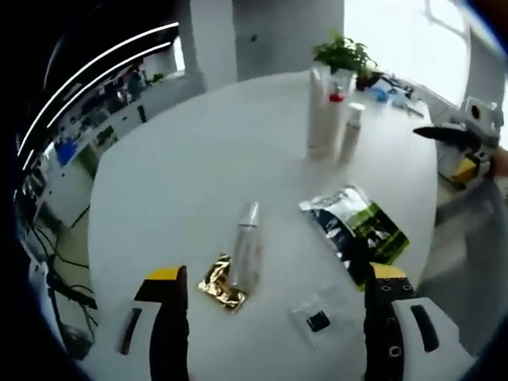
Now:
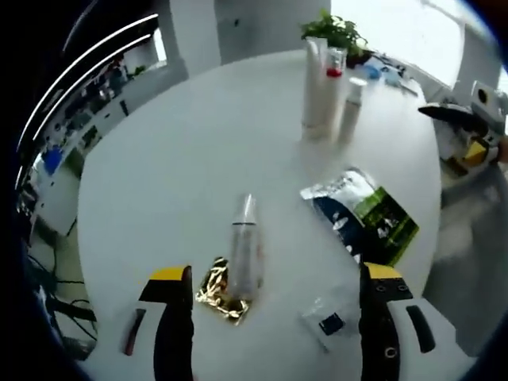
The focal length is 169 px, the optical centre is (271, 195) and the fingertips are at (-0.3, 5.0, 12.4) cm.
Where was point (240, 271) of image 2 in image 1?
[241, 265]
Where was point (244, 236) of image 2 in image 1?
[249, 235]
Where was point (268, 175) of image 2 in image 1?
[272, 188]
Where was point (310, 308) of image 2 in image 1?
[301, 305]
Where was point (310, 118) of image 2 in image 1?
[313, 139]
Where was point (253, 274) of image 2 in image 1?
[252, 270]
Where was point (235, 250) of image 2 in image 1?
[238, 248]
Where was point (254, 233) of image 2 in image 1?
[254, 236]
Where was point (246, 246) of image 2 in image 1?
[248, 245]
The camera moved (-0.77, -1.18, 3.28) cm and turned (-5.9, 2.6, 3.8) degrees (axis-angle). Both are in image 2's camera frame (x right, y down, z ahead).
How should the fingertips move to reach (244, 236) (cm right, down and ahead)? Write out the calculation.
In image 1: (249, 235)
Lens distortion: small
Without the rotation = (249, 235) rotated by (5.9, -2.6, -3.8) degrees = (244, 219)
Shift in y = 219 - 236 = -17 px
Pixels from centre = 219 - 195 = 24 px
Depth = (focal length · move down - pixels from centre · move ahead) / shift = (169 · (-1.18) - 24 · 3.28) / (-17) = (-199.42 - 78.72) / (-17) = -278.14 / (-17) = 16.4 cm
Right of the camera = (x - centre x) · depth / focal length = (244 - 271) · 16.4 / 169 = -2.6 cm
Down from the camera = (y - centre y) · depth / focal length = (236 - 195) · 16.4 / 169 = 4.0 cm
From the fingertips = (right, down, depth) - fingertips = (-2.6, 4.0, 16.4) - (-0.3, 5.0, 12.4) = (-2.3, -1.0, 4.0) cm
If I closed now, would that point be between the fingertips? no
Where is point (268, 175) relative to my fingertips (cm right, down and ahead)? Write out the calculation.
In image 1: (272, 188)
Lens distortion: small
Without the rotation = (272, 188) rotated by (5.9, -2.6, -3.8) degrees = (263, 171)
Shift in x = 263 - 268 = -5 px, too small to triangulate
Estimated depth ≈ 25.3 cm
Right of the camera = (x - centre x) · depth / focal length = (268 - 271) · 25.3 / 169 = -0.4 cm
Down from the camera = (y - centre y) · depth / focal length = (175 - 195) · 25.3 / 169 = -3.0 cm
From the fingertips = (right, down, depth) - fingertips = (-0.4, -3.0, 25.3) - (-0.3, 5.0, 12.4) = (-0.1, -8.0, 12.9) cm
If I closed now, would that point be between the fingertips? no
